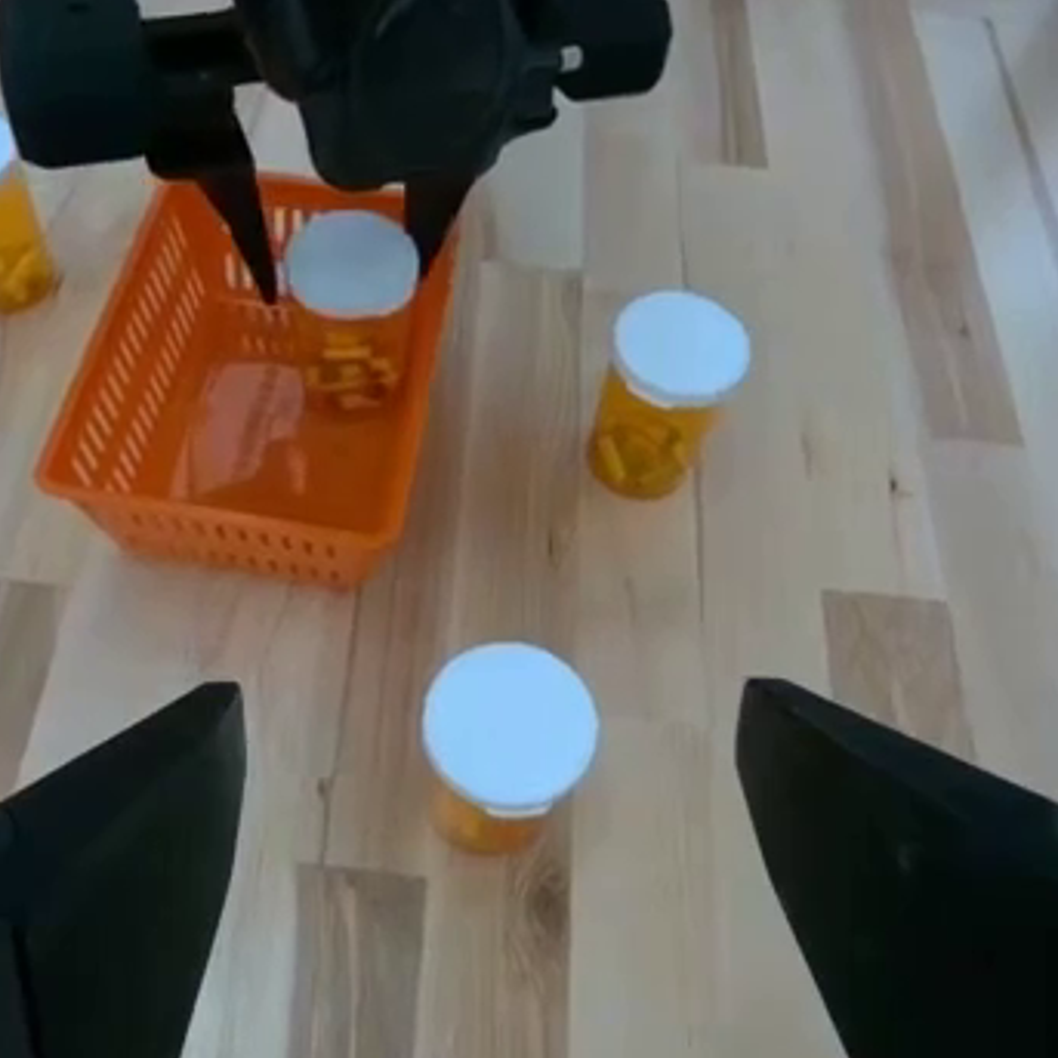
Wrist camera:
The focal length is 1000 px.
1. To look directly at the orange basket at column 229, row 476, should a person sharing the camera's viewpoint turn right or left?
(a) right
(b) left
b
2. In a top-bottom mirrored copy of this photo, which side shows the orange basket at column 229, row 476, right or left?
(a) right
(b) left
b
